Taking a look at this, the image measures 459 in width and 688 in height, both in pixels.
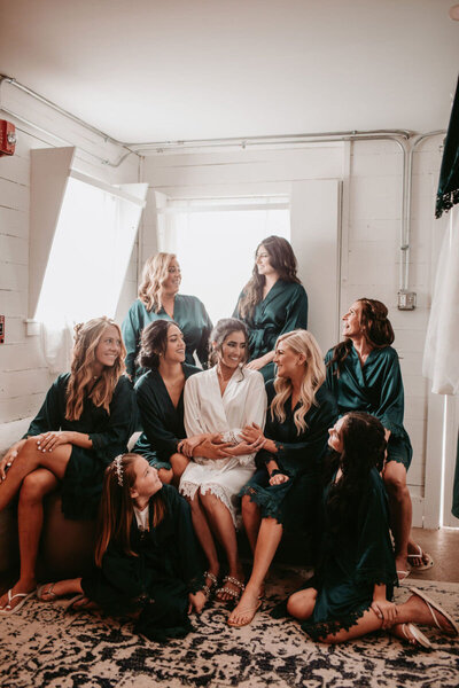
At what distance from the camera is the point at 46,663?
2.05m

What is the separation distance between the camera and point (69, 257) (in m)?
3.60

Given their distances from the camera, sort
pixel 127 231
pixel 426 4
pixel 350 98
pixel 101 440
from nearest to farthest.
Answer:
pixel 426 4
pixel 101 440
pixel 350 98
pixel 127 231

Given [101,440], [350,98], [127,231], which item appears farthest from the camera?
[127,231]

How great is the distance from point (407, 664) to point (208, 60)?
2706 mm

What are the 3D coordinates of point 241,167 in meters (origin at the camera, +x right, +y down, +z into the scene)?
(0.09, -1.27, 4.30)

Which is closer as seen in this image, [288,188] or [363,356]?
[363,356]

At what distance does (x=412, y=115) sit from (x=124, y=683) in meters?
3.35

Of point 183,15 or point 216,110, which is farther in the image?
point 216,110

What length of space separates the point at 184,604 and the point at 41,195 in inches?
89.0

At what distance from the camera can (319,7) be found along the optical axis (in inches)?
92.6

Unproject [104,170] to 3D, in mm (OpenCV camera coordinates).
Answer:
(-867, -1210, 4137)

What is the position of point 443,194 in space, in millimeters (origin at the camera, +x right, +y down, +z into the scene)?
(683, -478, 1896)

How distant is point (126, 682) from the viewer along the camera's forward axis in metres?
1.95

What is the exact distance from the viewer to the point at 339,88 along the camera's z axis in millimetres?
3207

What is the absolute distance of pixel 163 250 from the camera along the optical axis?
4.48m

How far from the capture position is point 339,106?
3.49 m

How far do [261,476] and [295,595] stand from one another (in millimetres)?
586

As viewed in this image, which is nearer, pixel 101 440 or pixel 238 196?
pixel 101 440

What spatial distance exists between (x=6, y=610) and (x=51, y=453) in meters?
0.65

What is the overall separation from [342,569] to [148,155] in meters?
3.33

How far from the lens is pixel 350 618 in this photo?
7.25ft

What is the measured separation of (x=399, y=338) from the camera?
402 centimetres
